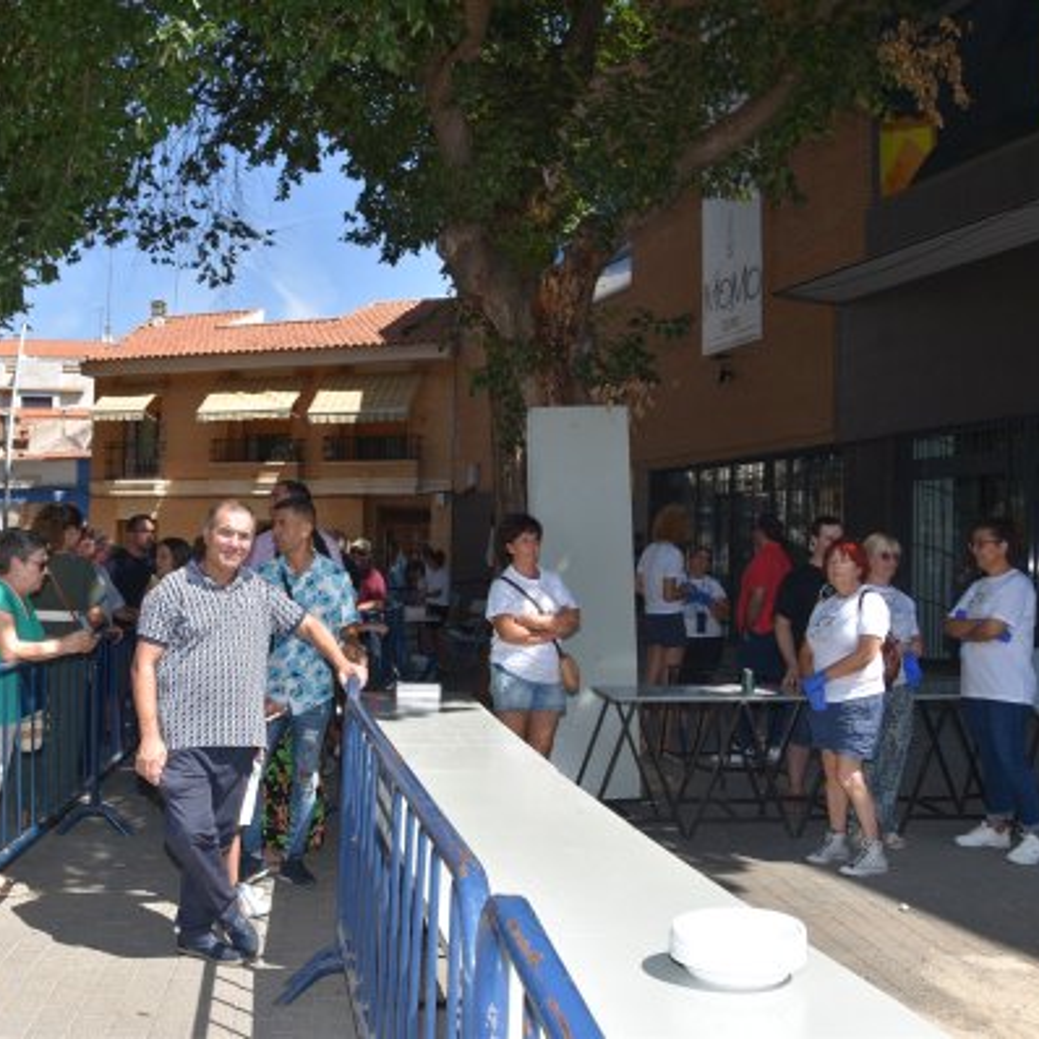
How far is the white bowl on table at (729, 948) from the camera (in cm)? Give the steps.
Endpoints: (667, 948), (809, 948)
Actual size ≈ 25.9 cm
Size in pixels = 809 - 667 = 142 px
Focal length ≈ 1420 px
Distance from the camera = focal length × actual size / size in pixels = 1420 × 25.9 / 142 = 259.0 cm
